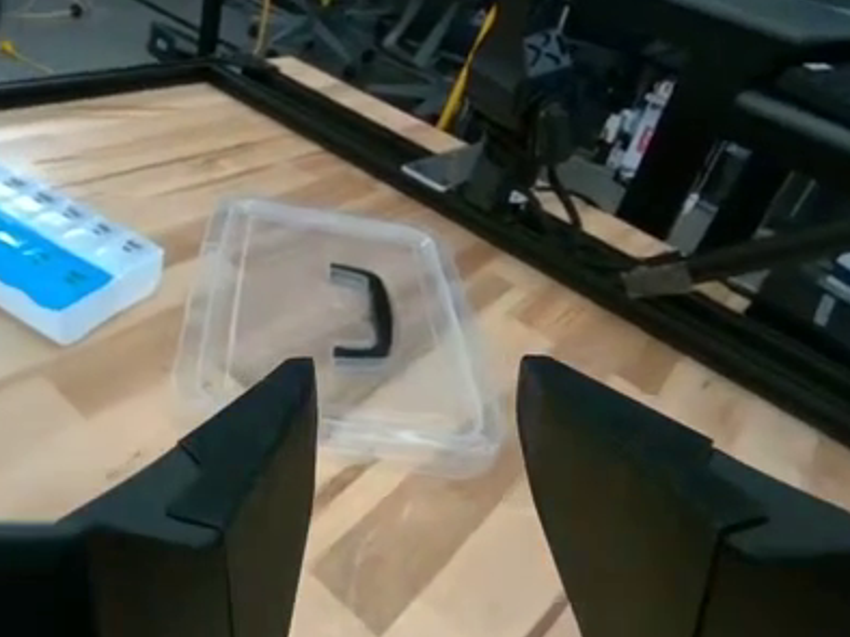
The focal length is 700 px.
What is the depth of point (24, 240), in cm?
41.8
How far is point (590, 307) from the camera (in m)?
0.566
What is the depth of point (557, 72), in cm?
55.9
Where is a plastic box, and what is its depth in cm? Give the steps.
Pixel: (275, 307)
Opposite edges: (188, 307), (481, 361)
Span in the image = sqrt((481 - 188)**2 + (361 - 307)**2) = 298 px
True span ~ 19.8 cm
Depth = focal length * true span / span in the image = 700 * 19.8 / 298 = 46.5 cm
